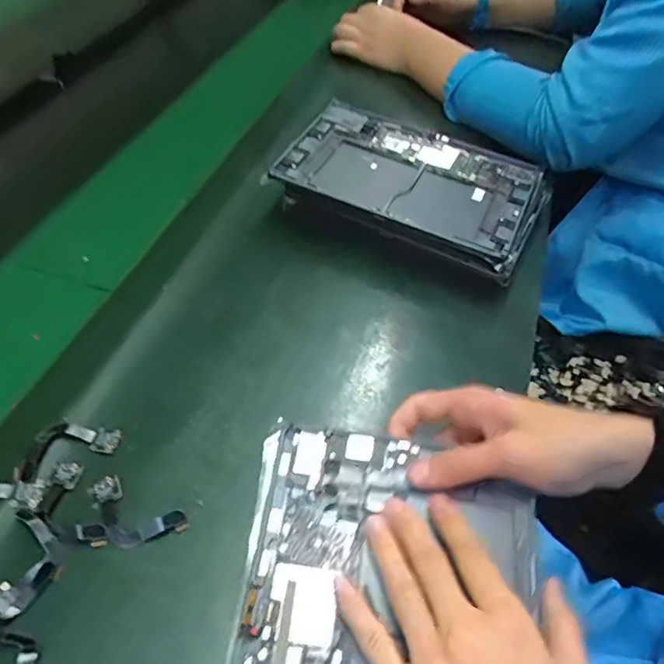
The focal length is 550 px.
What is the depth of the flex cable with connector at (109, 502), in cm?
40.0
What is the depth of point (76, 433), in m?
0.413
